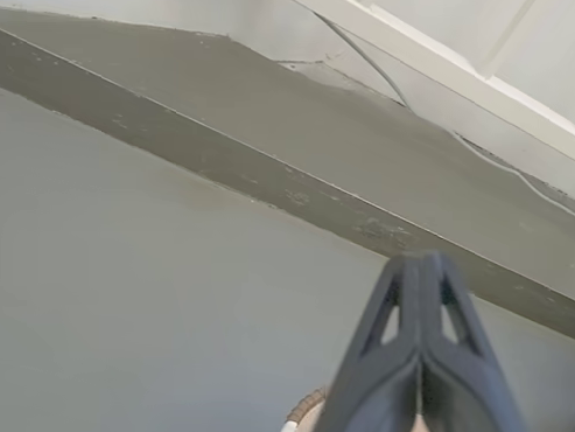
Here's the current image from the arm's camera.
(1) Now find how far the point at (13, 152) is from the point at (107, 97). Measure in inches. Answer in a sentence.
Solution: A string stretched from the point at (107, 97) to the point at (13, 152) would measure 4.8 inches.
(2) Is the point at (107, 97) set back farther from the camera than the point at (57, 327)? (Y/N)
Solution: Y
(3) The point at (57, 327) is how far from the point at (114, 182)? Measure in inches. Answer in a sentence.
Solution: Between the point at (114, 182) and the point at (57, 327), the distance is 8.2 inches.
(4) How far apart are the point at (323, 363) and the point at (323, 305) in real space, point to point? Measure in inches. Reply in plain English.
Solution: Straight-line distance, the point at (323, 363) to the point at (323, 305): 3.3 inches.
(5) Is the point at (13, 152) less than 20 inches out from the lens? (Y/N)
Solution: N
(6) What depth does the camera see the point at (323, 363) at? Measure in inches. Answer in a sentence.
Solution: The point at (323, 363) lies at roughly 25.6 inches from the camera.
